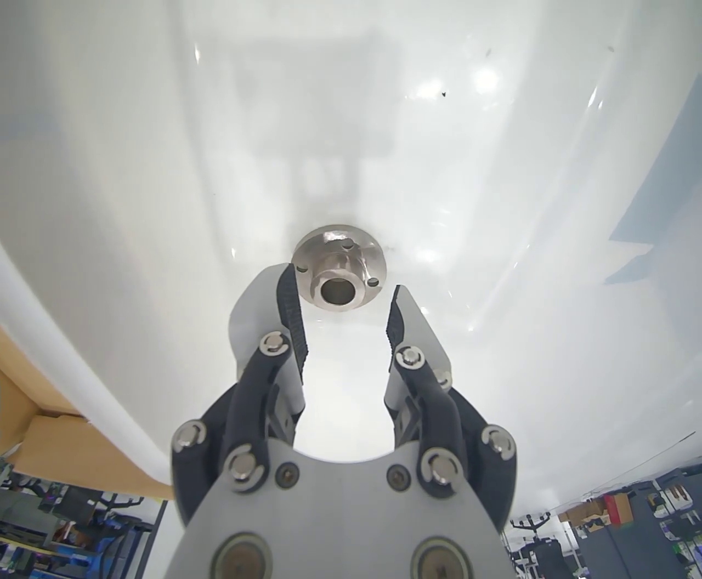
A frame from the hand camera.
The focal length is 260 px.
> The point at (490, 142) and the point at (570, 523): which of them is farther from the lens?
point at (570, 523)
> Is the point at (551, 528) nearer than 6 m to the camera or not? (Y/N)
Y.
> Please report the distance between the lens and the point at (123, 55). I need it in metres. Just the number.
0.096
